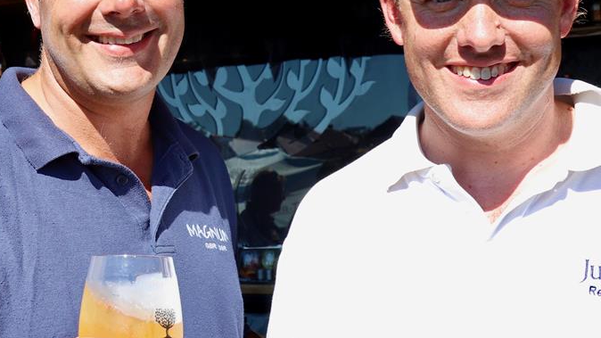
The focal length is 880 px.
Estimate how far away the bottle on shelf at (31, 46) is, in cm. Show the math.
Opposite edges: (37, 29), (30, 67)
Real size ≈ 25.0 cm
Size in pixels = sqrt((37 - 30)^2 + (67 - 29)^2) = 39 px
Distance from the camera = focal length * real size / size in pixels = 880 * 25.0 / 39 = 564.1 cm
